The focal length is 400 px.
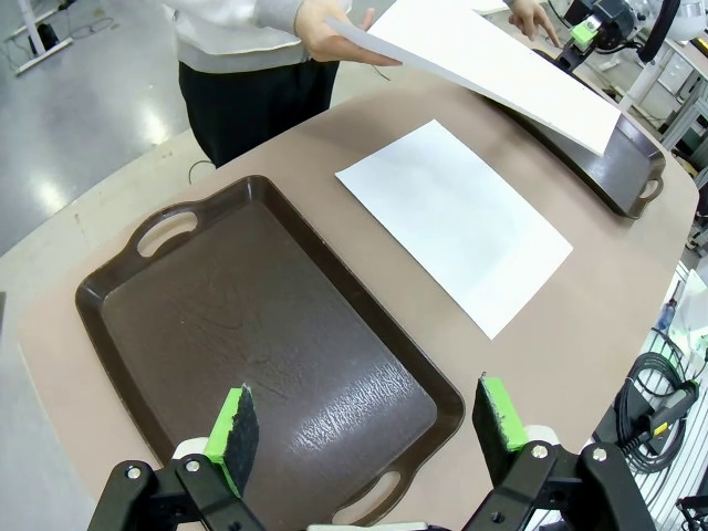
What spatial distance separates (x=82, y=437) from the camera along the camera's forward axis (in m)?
0.347

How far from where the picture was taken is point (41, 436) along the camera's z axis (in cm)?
107.3

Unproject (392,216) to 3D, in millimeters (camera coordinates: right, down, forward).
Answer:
(51, -68, 516)

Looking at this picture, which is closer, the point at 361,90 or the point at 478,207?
the point at 478,207

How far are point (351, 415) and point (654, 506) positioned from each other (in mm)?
644

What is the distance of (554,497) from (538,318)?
0.428m

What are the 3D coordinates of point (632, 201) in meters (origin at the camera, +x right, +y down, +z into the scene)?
(0.505, -0.121, 0.591)

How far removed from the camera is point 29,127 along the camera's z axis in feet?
5.478

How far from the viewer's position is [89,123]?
1.719 meters

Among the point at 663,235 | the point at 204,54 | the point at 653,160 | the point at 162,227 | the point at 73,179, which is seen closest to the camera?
the point at 162,227

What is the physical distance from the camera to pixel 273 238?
47.7 centimetres

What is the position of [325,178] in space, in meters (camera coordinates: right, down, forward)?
(-0.037, -0.122, 0.530)

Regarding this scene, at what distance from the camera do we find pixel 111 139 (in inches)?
66.00

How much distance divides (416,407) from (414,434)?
2.9cm

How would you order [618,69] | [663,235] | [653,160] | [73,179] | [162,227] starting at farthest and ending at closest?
1. [618,69]
2. [73,179]
3. [653,160]
4. [663,235]
5. [162,227]

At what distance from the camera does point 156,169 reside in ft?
5.308

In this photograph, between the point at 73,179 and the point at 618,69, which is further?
the point at 618,69

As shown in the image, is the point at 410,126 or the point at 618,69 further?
the point at 618,69

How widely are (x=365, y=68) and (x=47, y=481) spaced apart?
2.499m

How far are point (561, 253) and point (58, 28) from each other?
3.696 metres

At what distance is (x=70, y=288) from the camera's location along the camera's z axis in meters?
0.420

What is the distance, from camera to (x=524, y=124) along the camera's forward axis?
612 mm

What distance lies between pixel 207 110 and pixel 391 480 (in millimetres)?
660
